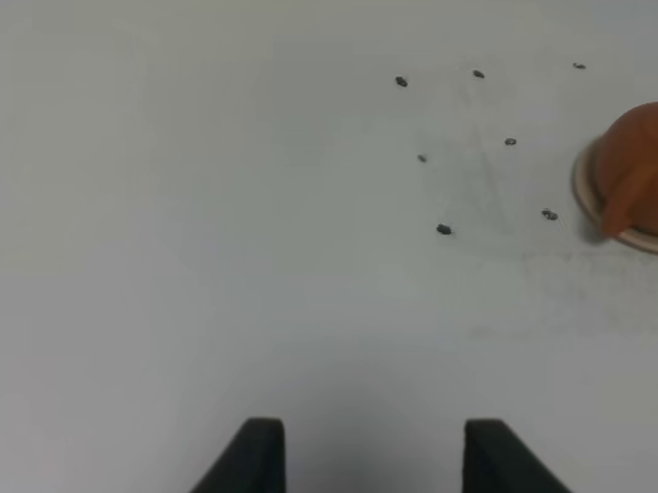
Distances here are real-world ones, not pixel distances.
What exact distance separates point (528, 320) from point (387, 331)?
0.080m

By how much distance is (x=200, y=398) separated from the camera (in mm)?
386

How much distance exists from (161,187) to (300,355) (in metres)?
0.146

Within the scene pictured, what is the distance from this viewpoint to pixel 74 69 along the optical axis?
537 millimetres

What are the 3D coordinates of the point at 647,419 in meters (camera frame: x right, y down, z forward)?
(0.164, 0.089, 0.391)

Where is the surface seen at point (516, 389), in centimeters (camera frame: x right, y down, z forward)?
(9.8, 7.5, 39.8)

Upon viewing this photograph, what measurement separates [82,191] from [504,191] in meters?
0.260

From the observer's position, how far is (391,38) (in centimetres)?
57.7

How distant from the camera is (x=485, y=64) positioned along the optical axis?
564 mm

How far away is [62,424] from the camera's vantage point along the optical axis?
1.226 feet

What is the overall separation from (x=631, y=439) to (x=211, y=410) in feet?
0.693

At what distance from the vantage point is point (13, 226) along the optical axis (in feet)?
1.468

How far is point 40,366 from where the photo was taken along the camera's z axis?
392mm

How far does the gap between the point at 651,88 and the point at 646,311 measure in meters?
0.202

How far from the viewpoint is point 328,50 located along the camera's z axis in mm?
565

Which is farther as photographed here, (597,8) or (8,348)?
(597,8)

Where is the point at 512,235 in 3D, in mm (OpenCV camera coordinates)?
(112, -7, 462)

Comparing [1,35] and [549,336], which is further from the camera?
[1,35]

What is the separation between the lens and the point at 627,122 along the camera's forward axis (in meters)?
0.444

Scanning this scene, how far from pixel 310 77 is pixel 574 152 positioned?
0.622 feet

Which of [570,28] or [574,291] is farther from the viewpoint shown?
[570,28]
